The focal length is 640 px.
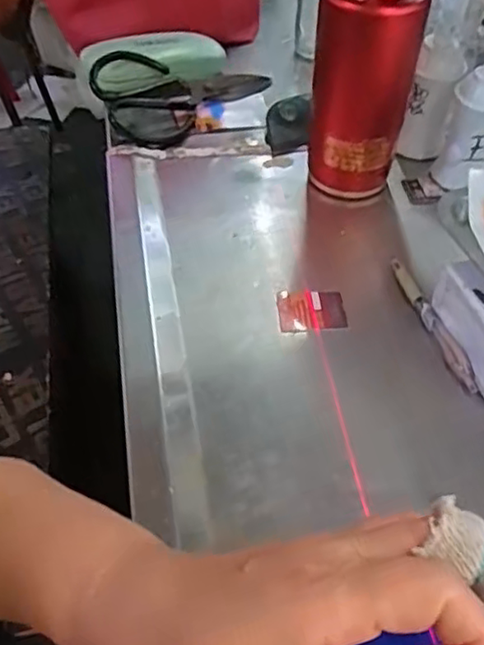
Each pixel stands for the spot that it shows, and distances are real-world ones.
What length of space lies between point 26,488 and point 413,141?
51.3cm

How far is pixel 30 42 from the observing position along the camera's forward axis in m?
1.846

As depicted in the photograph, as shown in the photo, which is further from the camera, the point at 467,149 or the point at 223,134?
the point at 223,134

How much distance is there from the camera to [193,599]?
0.658 feet

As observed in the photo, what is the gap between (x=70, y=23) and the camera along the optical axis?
2.547 ft

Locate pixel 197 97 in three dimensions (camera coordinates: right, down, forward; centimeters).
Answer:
(-4.4, -23.1, 68.9)

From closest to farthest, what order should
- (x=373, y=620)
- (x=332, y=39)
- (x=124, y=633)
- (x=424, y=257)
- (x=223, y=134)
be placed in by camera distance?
(x=373, y=620)
(x=124, y=633)
(x=332, y=39)
(x=424, y=257)
(x=223, y=134)

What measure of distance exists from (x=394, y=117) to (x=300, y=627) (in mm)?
468

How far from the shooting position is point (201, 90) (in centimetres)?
69.5

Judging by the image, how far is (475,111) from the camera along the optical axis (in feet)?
1.827

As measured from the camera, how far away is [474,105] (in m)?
0.554

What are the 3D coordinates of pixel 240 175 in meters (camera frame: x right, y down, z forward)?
(0.000, -0.138, 0.622)

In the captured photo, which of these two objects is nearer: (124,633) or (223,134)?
(124,633)

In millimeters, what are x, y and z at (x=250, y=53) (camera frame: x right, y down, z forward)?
(12, -313, 778)

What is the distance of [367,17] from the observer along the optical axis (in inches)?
19.37

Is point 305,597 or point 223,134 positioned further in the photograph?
point 223,134

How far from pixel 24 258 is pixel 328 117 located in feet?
1.325

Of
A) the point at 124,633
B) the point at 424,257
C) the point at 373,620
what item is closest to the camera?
the point at 373,620

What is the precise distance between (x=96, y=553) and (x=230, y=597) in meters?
0.066

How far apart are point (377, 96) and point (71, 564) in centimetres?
44.4

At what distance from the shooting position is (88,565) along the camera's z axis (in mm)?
232

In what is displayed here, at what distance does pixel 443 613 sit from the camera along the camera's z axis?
0.182 m

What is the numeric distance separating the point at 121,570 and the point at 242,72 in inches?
24.68
